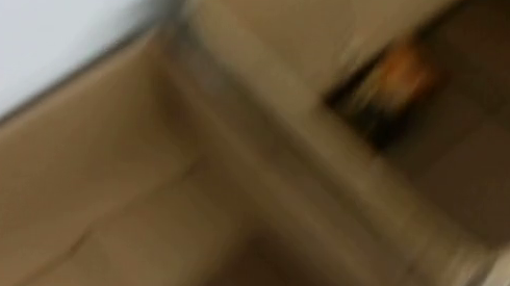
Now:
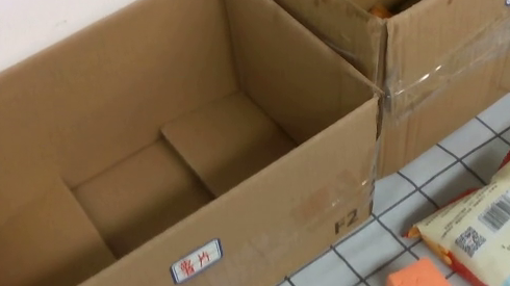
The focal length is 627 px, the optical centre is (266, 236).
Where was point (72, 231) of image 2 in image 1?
out of view
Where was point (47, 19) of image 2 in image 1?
out of view
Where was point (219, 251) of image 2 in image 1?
out of view
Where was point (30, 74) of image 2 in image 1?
out of view
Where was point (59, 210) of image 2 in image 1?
out of view
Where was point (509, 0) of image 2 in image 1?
out of view
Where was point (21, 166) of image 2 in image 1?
out of view
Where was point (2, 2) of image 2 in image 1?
out of view
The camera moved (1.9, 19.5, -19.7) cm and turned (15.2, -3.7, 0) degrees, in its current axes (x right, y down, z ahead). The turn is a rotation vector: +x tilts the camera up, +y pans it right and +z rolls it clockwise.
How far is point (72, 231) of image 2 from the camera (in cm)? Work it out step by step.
In image 1: out of view, so can't triangulate
Depth ≈ 54.8 cm
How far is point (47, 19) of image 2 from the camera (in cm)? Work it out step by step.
In image 1: out of view, so can't triangulate
Depth ≈ 48.9 cm
